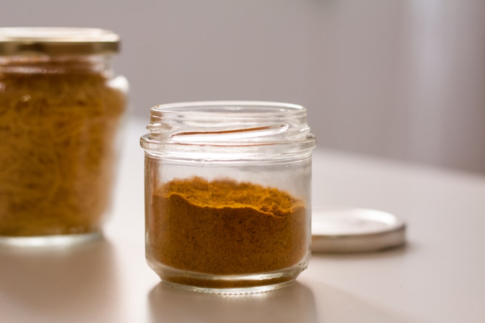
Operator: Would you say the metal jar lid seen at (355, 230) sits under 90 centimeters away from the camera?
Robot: yes
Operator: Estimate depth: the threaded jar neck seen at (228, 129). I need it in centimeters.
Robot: 42.0 centimeters
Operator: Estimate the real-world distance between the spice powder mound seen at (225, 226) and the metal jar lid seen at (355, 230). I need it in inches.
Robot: 4.6 inches
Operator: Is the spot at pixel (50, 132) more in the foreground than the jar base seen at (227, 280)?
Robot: no
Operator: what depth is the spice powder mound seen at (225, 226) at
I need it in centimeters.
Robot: 41.3 centimeters
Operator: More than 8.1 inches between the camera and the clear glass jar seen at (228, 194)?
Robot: yes
